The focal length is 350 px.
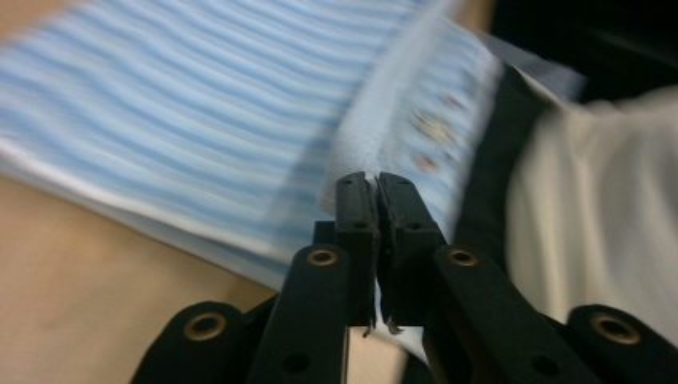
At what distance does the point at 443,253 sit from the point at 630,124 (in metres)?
0.229

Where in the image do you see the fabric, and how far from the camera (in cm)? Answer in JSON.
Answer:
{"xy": [200, 103], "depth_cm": 19.0}

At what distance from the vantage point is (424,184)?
199 mm

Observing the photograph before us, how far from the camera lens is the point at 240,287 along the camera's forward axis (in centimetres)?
14.5

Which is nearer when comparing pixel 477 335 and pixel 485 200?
pixel 477 335

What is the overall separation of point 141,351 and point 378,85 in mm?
189

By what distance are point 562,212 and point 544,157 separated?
4.4 centimetres

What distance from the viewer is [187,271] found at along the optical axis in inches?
5.65

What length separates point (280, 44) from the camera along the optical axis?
23.1 cm

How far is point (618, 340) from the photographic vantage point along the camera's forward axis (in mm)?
54

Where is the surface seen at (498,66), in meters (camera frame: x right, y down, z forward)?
(0.132, -0.105, 0.288)

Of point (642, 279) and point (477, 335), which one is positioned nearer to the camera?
point (477, 335)

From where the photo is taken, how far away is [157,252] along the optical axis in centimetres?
14.5

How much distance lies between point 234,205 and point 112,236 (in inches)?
1.99

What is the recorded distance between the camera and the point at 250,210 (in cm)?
16.4

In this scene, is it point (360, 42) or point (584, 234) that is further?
point (360, 42)

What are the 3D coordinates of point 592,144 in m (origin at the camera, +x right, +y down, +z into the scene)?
(0.168, -0.032, 0.228)

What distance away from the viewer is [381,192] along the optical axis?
0.099m
